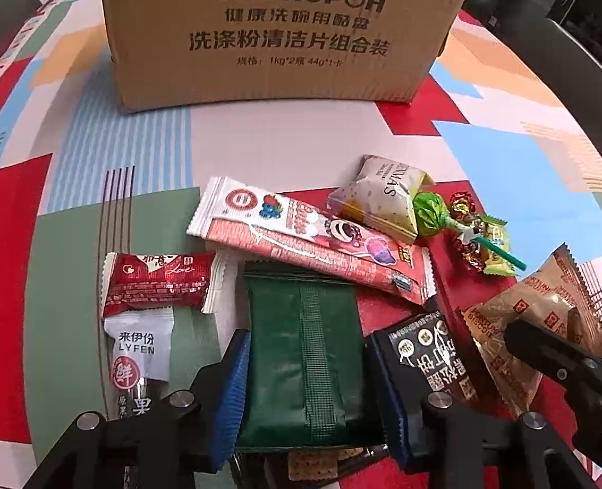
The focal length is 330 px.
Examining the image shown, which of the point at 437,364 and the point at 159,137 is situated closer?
the point at 437,364

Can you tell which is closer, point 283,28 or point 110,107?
point 283,28

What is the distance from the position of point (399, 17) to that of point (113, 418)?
275 millimetres

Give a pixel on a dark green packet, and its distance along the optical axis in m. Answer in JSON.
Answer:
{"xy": [301, 361], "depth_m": 0.108}

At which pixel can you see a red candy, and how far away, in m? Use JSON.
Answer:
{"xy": [157, 280], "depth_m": 0.130}

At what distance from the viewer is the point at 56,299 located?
133 millimetres

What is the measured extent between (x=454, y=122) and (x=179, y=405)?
0.290 meters

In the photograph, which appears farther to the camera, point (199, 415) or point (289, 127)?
point (289, 127)

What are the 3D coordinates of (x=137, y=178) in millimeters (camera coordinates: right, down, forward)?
(-98, -40, 175)

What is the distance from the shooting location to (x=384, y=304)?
16.0 centimetres

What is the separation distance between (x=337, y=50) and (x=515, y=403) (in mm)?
230

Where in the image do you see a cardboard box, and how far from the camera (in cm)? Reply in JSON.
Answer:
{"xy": [271, 11], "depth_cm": 15.5}

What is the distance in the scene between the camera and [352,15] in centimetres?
16.5

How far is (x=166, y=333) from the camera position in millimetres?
131

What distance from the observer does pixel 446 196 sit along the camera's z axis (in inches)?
8.09

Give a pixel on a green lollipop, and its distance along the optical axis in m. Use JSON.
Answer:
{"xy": [435, 214], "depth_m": 0.168}

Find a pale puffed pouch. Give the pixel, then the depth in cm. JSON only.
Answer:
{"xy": [381, 192], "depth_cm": 16.1}

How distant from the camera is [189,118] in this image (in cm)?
20.4

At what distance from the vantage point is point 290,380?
0.102m

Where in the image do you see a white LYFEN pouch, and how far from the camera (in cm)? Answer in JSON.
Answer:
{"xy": [142, 346], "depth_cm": 11.9}

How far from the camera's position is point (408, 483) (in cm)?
11.6

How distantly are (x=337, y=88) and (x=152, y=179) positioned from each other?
14.5 centimetres

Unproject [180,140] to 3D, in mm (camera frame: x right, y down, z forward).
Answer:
(-78, -67, 194)
